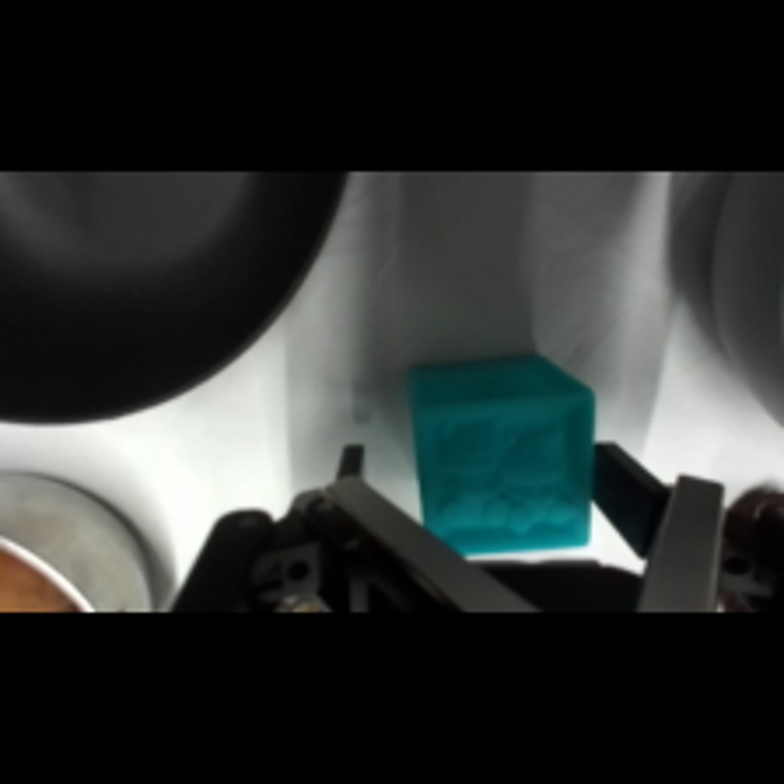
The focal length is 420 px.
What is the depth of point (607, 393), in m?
0.181
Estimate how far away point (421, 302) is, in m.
0.168
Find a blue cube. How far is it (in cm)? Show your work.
Position in the image: (502, 456)
Edges: (418, 462), (592, 448)
Size in the image = √((592 − 418)² + (462 − 448)²) = 175 px
Real size ≈ 5.7 cm
Distance from the camera = focal length × real size / size in the image = 420 × 5.7 / 175 = 13.7 cm
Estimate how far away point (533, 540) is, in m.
0.146
